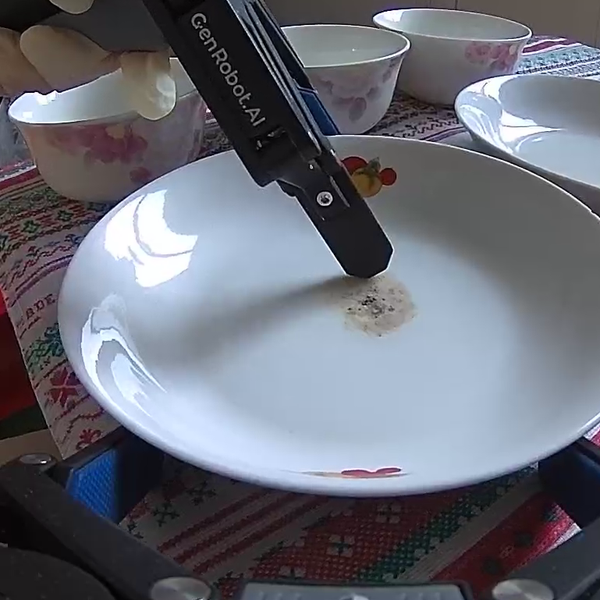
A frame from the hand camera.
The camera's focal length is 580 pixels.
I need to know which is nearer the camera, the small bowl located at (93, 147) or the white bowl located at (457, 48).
Going with the small bowl.

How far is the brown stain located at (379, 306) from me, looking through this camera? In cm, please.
Estimated at 18.0 centimeters.

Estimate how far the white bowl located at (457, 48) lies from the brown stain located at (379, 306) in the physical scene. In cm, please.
About 22.1 centimeters apart.

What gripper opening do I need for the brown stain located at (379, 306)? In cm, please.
Roughly 2.2 centimeters.

